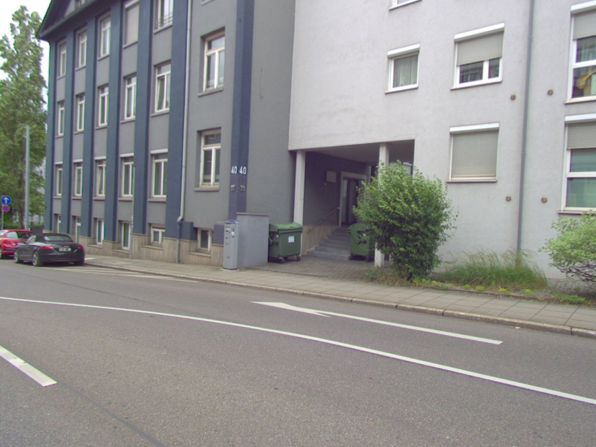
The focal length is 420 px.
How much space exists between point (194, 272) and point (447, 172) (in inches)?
346

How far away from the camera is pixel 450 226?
41.1ft

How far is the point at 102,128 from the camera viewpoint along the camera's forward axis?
74.0 ft

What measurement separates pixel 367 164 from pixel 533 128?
10441mm

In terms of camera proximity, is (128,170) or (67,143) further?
(67,143)

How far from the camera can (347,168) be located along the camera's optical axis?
20257mm

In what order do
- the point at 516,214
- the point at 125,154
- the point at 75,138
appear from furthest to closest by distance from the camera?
the point at 75,138 > the point at 125,154 > the point at 516,214

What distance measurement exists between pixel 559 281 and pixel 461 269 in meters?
2.34

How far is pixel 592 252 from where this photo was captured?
8067 millimetres

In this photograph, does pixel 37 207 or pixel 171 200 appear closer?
pixel 171 200

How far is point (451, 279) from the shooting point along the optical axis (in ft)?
35.2

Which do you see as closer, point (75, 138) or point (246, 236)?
point (246, 236)

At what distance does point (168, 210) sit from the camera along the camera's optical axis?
17950 mm

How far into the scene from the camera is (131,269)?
15990 mm

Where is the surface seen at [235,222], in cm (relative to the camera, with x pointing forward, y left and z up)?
(1434, 213, 3)

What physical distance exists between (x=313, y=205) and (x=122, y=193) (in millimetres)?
10111

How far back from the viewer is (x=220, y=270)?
14384 millimetres

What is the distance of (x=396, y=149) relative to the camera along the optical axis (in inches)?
648

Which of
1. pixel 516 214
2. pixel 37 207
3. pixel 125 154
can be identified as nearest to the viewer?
pixel 516 214

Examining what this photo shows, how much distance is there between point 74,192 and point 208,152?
11884 mm

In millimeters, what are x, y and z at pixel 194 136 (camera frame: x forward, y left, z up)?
(16964, 4199, 3444)

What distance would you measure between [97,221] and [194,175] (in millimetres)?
9664

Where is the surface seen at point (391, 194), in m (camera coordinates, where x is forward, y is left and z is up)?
(10.48, -2.35, 0.71)
